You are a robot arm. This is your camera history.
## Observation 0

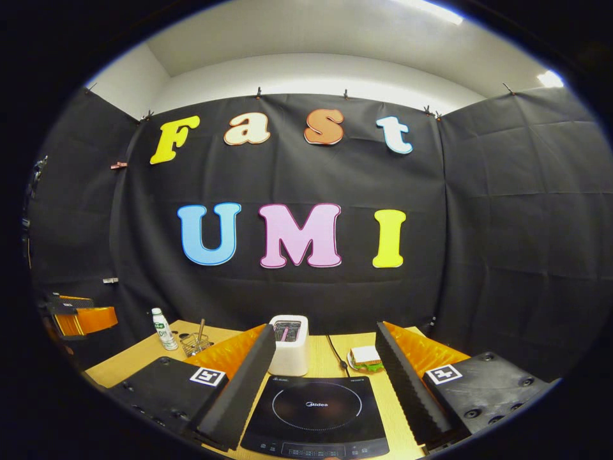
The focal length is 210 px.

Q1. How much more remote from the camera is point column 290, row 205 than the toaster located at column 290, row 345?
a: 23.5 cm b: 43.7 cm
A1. b: 43.7 cm

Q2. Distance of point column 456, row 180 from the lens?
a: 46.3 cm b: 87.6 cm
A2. b: 87.6 cm

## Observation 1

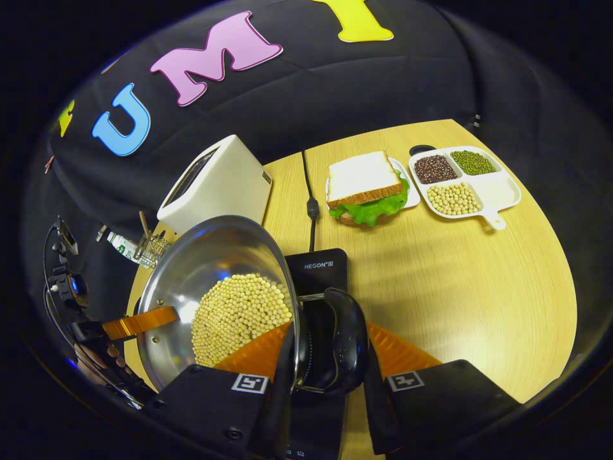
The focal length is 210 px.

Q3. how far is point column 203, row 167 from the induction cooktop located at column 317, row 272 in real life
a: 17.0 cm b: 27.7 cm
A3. b: 27.7 cm

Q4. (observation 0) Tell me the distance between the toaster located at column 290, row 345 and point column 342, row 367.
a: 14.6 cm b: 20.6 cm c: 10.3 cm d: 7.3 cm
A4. b: 20.6 cm

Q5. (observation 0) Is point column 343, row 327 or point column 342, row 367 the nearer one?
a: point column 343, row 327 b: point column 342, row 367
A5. b: point column 342, row 367

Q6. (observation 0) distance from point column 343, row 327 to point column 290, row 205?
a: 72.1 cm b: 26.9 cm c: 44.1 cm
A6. a: 72.1 cm

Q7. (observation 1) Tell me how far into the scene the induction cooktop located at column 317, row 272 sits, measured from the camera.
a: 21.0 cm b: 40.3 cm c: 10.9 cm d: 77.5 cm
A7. a: 21.0 cm

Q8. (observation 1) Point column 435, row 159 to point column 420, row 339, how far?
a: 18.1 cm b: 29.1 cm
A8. b: 29.1 cm

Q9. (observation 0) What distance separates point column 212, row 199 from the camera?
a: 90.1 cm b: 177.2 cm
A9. a: 90.1 cm

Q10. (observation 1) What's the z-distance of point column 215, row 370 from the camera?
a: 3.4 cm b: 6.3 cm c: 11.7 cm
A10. b: 6.3 cm

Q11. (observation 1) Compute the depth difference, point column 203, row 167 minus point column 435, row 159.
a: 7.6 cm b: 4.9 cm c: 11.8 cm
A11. b: 4.9 cm

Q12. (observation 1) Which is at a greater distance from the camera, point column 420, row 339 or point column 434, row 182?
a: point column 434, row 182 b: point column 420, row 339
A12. a: point column 434, row 182

